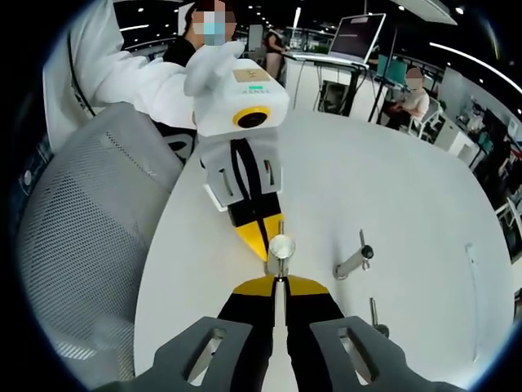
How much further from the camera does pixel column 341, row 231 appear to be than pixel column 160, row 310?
Roughly 7.5 cm farther from the camera.
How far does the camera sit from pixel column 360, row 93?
That's 148.0 cm.
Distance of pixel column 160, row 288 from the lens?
The depth is 14.6 cm.
